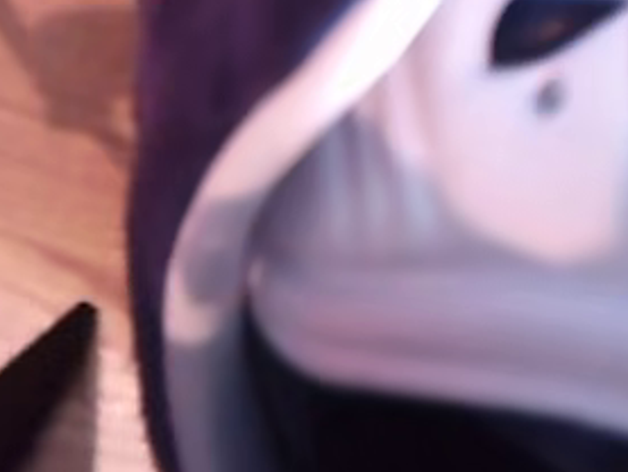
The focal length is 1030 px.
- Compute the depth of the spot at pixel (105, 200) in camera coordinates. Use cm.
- Depth: 16.1cm.
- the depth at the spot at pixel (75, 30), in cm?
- I'd say 14.6cm.
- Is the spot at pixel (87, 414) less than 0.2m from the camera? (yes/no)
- yes
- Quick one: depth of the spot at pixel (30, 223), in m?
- Maybe 0.164m.
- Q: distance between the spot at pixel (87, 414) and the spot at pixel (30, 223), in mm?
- I'd say 54mm.
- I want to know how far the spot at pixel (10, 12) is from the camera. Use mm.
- 144mm from the camera.
